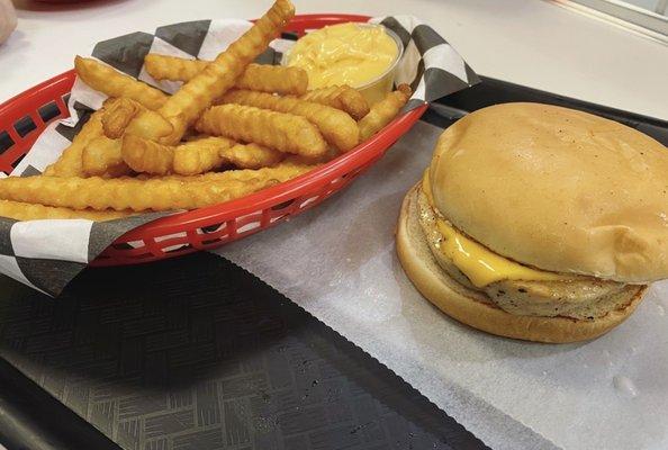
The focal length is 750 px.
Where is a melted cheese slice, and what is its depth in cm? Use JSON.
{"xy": [481, 255], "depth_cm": 29.9}
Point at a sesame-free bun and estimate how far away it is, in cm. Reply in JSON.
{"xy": [479, 302], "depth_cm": 30.9}
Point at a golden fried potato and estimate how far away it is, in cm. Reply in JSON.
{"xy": [244, 81], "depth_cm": 36.6}
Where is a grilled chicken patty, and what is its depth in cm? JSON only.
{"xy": [535, 293], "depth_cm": 29.0}
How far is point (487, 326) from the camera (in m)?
0.313
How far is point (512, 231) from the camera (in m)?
0.290
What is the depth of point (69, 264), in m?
0.288
